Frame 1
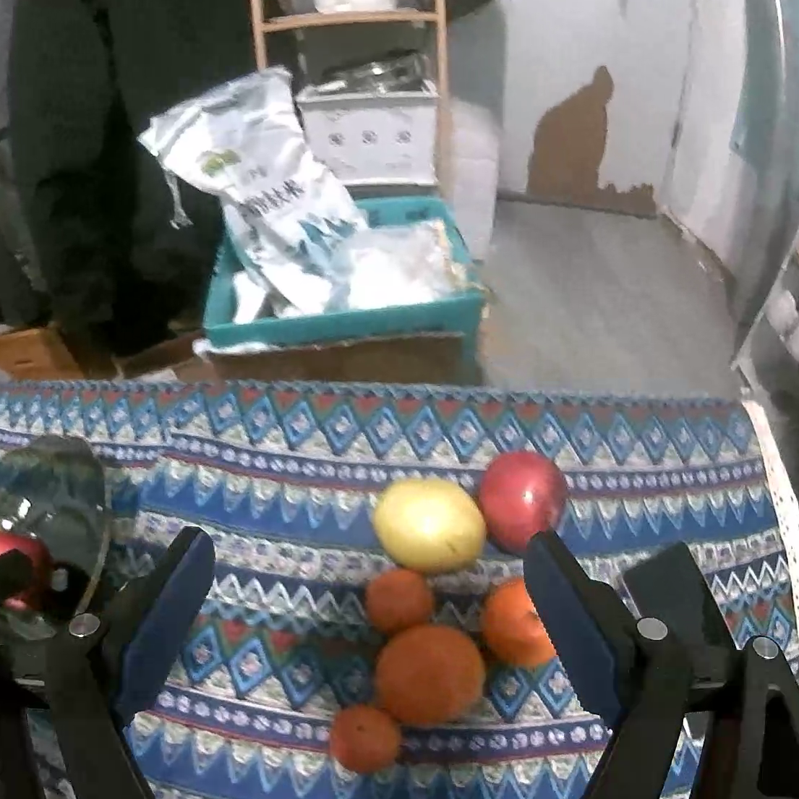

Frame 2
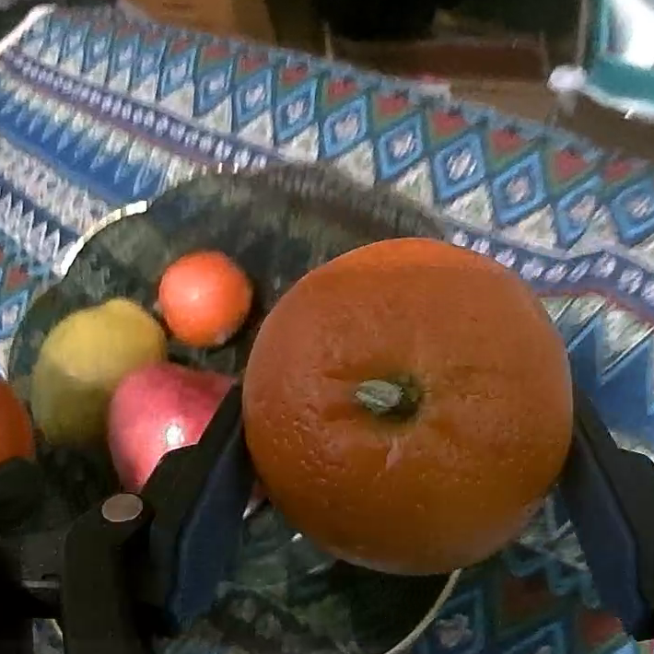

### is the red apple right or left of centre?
Left.

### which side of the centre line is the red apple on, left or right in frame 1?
Right.

